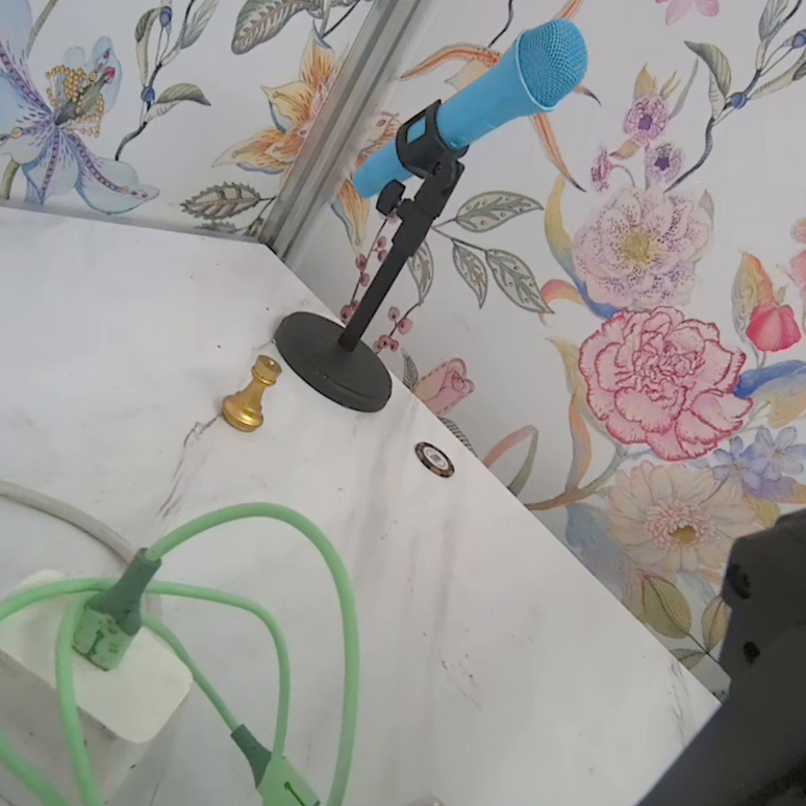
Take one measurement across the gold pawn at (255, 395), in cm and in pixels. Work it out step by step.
Physical size ~ 4.9 cm
Opposite edges: (232, 425), (280, 365)
Size in the image = sqrt((280 - 232)**2 + (425 - 365)**2) = 77 px
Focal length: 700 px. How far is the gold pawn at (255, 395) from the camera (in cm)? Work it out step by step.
Distance from the camera = focal length * physical size / size in the image = 700 * 4.9 / 77 = 44.5 cm
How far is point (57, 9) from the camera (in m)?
0.471
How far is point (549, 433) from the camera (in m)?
0.727
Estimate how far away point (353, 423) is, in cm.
57.3
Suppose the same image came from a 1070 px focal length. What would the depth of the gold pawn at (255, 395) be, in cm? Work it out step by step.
Distance from the camera = focal length * physical size / size in the image = 1070 * 4.9 / 77 = 68.1 cm
